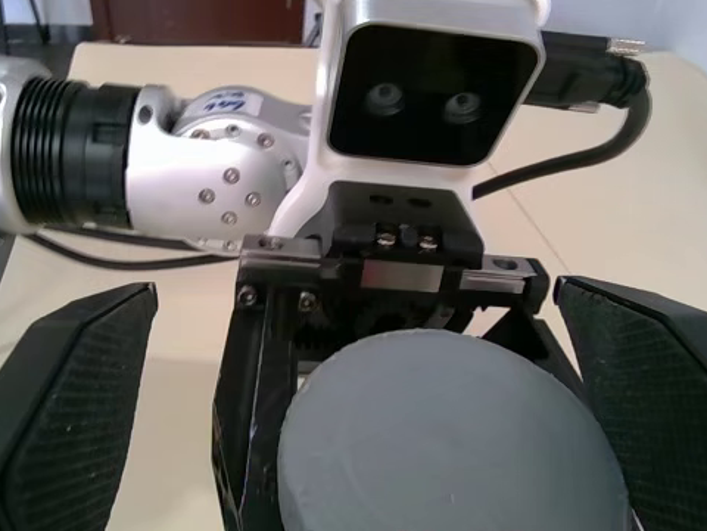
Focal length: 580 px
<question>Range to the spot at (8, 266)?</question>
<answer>14.6 inches.</answer>
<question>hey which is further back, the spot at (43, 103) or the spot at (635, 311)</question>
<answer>The spot at (43, 103).</answer>
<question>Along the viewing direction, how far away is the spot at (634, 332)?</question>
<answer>3.2 inches.</answer>
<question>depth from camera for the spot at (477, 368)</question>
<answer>3.7 inches.</answer>
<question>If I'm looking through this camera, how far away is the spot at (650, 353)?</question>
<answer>3.1 inches.</answer>
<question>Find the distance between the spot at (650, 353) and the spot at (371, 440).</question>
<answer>1.5 inches.</answer>
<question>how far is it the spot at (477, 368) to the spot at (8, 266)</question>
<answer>14.7 inches.</answer>
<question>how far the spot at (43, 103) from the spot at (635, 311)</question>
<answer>7.4 inches.</answer>
